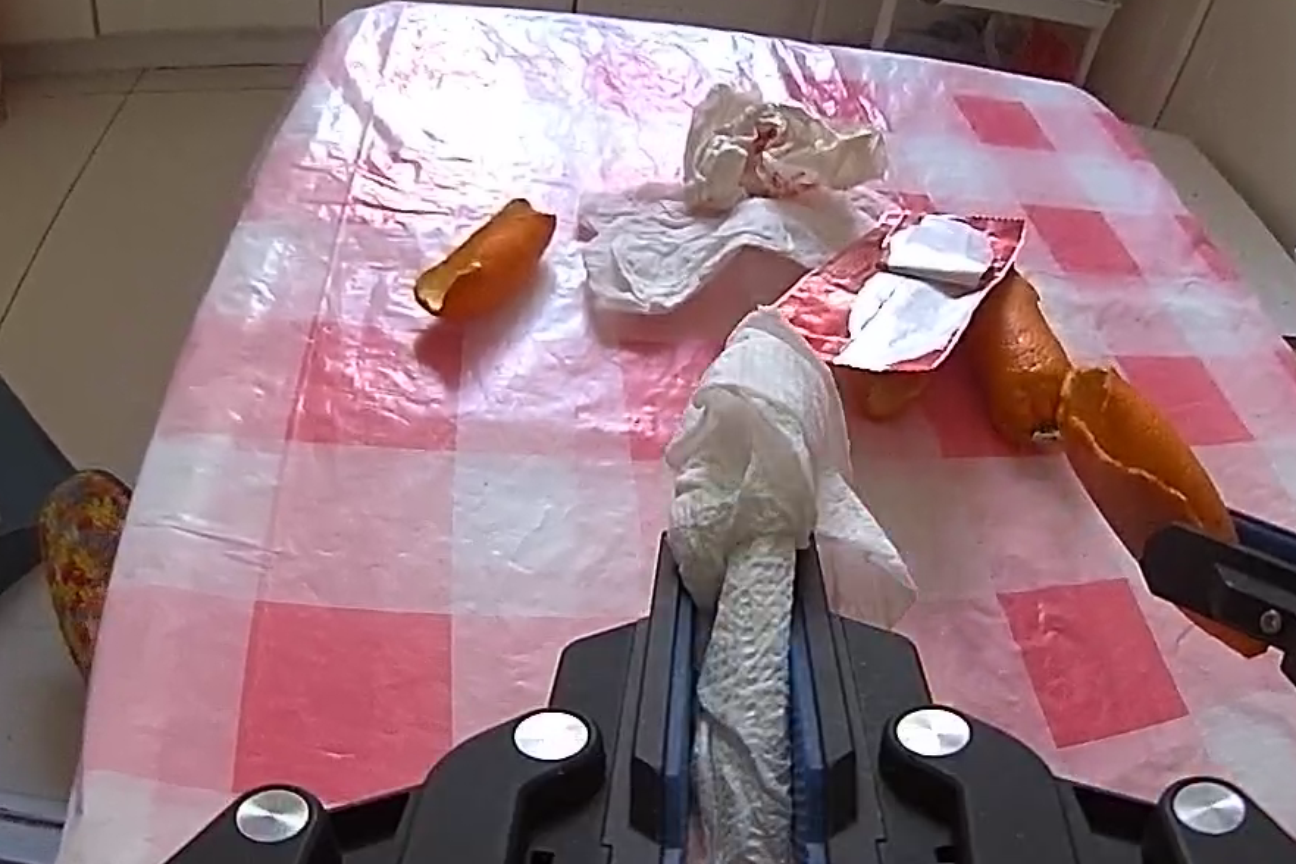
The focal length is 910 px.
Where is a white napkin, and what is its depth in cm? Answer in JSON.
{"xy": [767, 174], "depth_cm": 38.5}
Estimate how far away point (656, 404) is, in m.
0.30
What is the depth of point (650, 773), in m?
0.07
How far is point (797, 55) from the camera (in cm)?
52.8
